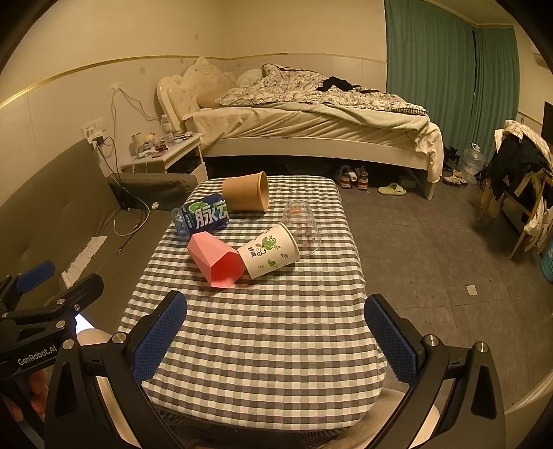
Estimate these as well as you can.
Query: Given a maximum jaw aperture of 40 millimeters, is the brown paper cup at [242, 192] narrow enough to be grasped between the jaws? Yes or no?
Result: No
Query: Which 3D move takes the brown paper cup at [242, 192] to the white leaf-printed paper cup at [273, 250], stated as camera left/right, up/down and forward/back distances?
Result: 65 millimeters right, then 107 millimeters down, then 118 millimeters back
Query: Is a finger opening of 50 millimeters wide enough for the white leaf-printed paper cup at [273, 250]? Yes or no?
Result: No
